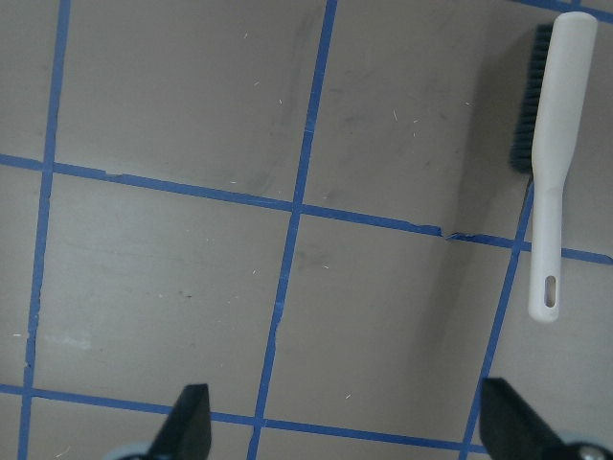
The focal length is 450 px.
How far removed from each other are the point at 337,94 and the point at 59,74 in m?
0.26

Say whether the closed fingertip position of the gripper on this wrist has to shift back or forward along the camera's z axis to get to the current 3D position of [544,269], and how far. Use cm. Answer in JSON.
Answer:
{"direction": "forward", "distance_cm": 22.8}

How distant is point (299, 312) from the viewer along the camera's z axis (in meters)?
0.47

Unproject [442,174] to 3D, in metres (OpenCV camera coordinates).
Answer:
(0.137, -0.058, 0.452)

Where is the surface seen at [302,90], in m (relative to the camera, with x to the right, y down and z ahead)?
(-0.005, -0.137, 0.431)

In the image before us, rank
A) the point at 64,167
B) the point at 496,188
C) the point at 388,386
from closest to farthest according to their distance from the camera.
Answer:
the point at 64,167, the point at 496,188, the point at 388,386

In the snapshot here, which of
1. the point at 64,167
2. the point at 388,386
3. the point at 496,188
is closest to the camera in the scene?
the point at 64,167

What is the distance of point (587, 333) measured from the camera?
492mm

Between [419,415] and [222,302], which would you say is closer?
[222,302]

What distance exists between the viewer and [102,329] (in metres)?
0.46

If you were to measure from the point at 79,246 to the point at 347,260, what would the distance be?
269 millimetres

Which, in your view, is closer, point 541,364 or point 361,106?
point 361,106

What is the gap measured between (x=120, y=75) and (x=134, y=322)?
24.5 centimetres

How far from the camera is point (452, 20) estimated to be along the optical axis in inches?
16.82

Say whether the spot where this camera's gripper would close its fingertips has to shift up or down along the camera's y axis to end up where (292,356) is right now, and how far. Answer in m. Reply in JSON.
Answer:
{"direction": "down", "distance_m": 0.075}

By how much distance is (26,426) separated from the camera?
47.4 centimetres

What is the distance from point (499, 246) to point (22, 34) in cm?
51.0

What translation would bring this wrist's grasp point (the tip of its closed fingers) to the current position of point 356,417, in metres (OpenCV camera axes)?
(0.042, 0.148, 0.333)

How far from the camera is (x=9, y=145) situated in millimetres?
423

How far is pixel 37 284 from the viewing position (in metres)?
0.45

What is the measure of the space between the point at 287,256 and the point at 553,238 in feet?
0.81

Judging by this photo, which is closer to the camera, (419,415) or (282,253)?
(282,253)

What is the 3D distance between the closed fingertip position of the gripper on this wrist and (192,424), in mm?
57

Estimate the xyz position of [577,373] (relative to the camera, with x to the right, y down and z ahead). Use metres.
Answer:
(0.304, 0.160, 0.500)

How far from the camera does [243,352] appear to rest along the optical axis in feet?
1.55

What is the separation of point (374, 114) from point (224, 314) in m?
0.25

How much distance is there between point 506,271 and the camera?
47.4 centimetres
